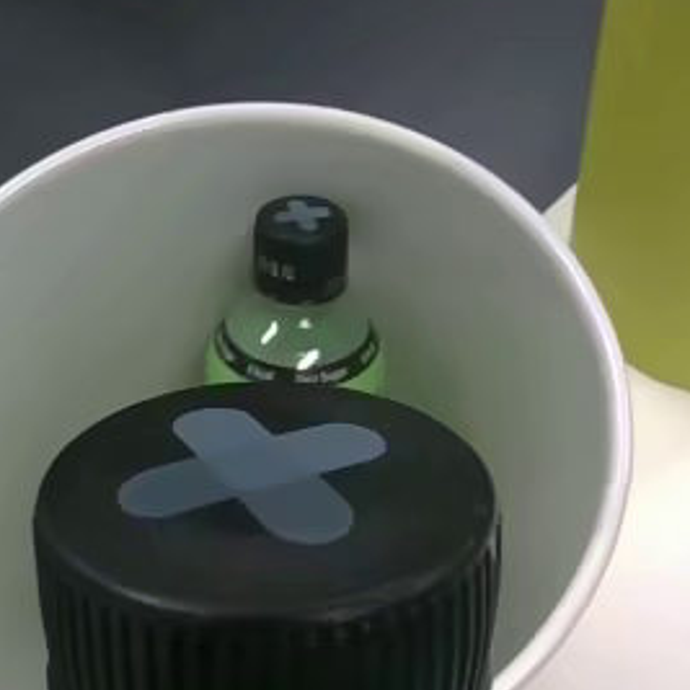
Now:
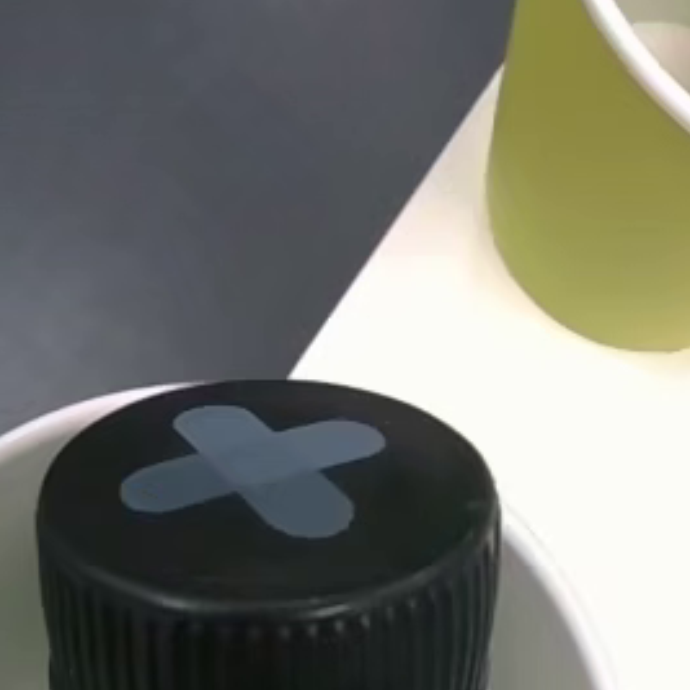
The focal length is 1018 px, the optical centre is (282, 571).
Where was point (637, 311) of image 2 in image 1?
[687, 310]
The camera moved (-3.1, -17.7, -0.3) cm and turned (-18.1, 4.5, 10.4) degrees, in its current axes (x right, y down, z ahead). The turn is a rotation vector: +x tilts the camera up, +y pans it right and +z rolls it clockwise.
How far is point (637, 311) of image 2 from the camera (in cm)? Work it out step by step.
In image 1: (687, 310)
Lens distortion: small
Corrected for the turn = (687, 310) rotated by (18.1, -4.5, -10.4) degrees = (561, -137)
Disparity in y = -137 - 311 = -448 px
Pixels from centre = -137 - 571 = -708 px
Depth = (focal length · move down - pixels from centre · move ahead) / disparity = (1018 · (-17.7) - (-708) · (-0.3)) / (-448) = (-18018.6 - 212.4) / (-448) = -18231 / (-448) = 40.7 cm
